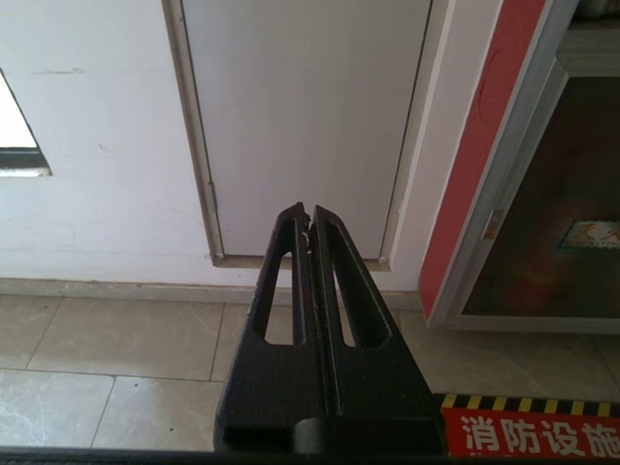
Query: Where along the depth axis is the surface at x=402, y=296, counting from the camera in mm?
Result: 1426 mm
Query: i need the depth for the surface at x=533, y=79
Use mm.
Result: 739 mm
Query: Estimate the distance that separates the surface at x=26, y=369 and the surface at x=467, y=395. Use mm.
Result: 1356 mm
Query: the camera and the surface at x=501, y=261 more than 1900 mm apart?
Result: no
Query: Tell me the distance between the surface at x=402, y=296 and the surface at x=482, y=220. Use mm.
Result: 536 mm
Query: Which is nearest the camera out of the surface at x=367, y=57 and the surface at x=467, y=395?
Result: the surface at x=367, y=57
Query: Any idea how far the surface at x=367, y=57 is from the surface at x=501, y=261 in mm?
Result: 577 mm
